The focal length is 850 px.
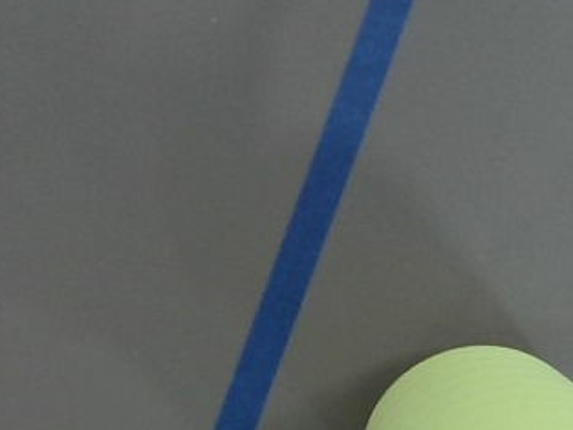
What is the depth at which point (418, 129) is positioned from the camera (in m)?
0.21

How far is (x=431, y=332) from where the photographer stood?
0.703ft

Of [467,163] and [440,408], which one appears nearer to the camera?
[440,408]

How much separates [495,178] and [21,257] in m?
0.12

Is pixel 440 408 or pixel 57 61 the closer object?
pixel 440 408

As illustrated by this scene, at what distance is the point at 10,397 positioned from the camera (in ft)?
0.69

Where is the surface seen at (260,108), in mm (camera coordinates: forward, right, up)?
(206, -6, 26)

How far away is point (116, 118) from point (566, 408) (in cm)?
11.9

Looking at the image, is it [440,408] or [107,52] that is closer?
[440,408]

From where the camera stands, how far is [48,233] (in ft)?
0.68

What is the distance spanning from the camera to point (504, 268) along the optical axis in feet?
0.70

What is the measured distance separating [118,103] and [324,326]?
7.4 cm

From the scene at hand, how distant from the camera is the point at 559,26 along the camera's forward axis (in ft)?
0.68

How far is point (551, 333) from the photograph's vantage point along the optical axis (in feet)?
0.71

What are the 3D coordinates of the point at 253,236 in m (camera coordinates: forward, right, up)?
(0.209, -0.008, -0.005)

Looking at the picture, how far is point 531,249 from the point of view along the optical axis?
0.700 feet

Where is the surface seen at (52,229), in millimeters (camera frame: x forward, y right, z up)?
(206, -56, -3)

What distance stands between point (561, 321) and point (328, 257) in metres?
0.06

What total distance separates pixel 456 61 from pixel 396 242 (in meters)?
0.05

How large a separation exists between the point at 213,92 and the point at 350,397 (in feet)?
0.27

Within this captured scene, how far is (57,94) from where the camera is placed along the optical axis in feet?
0.67
